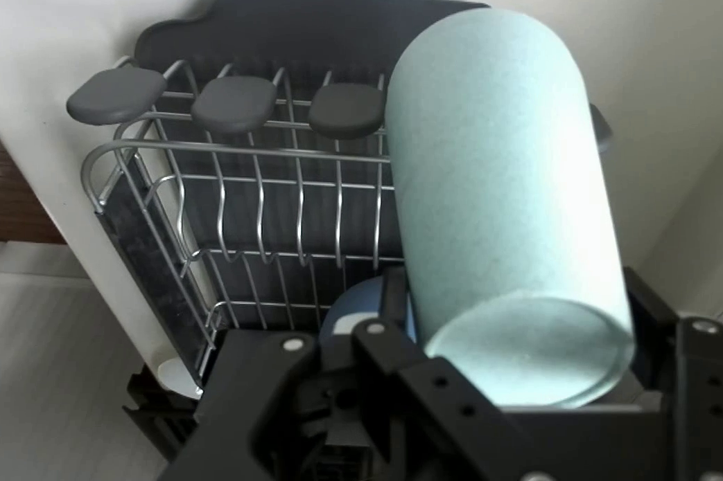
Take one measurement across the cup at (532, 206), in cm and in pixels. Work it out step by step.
True size ≈ 6.3 cm
Opposite edges: (400, 231), (606, 193)
Size in pixels = √((606 - 400)² + (231 - 193)²) = 209 px
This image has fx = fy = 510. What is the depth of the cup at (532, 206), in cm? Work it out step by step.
Depth = focal length · true size / size in pixels = 510 · 6.3 / 209 = 15.4 cm
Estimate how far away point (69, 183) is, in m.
0.469
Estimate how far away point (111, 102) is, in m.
0.258
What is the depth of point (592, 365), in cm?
14.6
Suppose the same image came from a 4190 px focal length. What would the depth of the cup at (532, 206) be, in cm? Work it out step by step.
Depth = focal length · true size / size in pixels = 4190 · 6.3 / 209 = 126.3 cm
